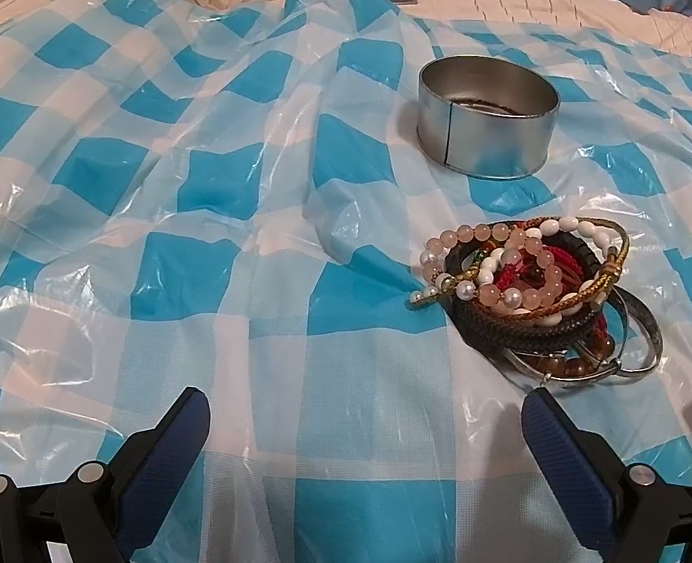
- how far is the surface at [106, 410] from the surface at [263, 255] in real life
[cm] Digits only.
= 10.5
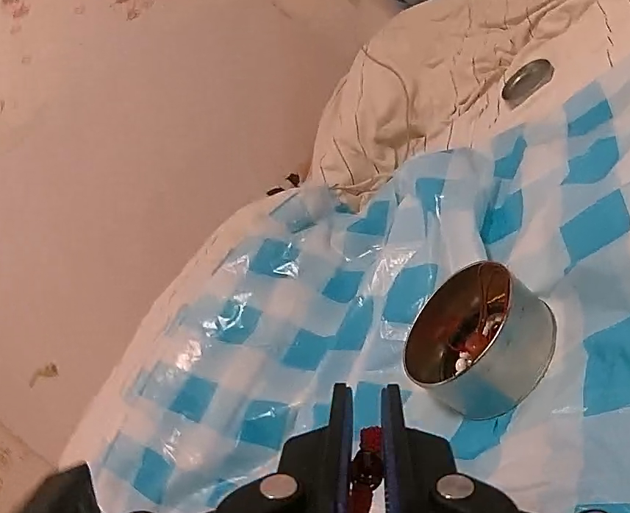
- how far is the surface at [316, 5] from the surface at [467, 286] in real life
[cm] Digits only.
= 121.9
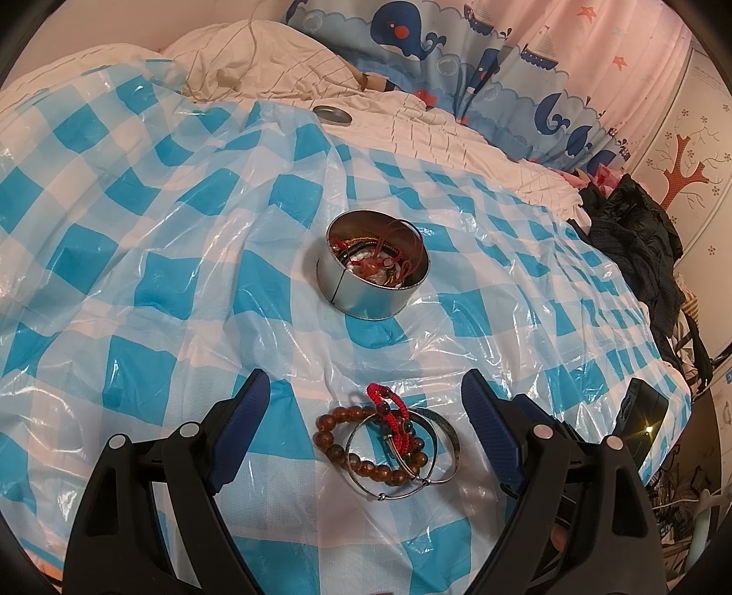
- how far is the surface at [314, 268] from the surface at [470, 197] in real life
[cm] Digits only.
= 35.6
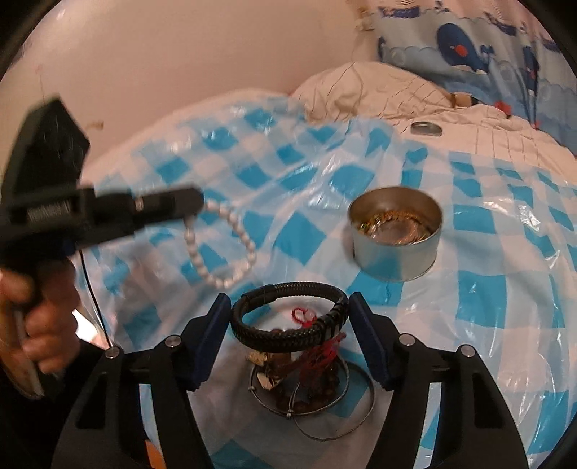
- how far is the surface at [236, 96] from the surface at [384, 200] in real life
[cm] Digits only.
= 46.1
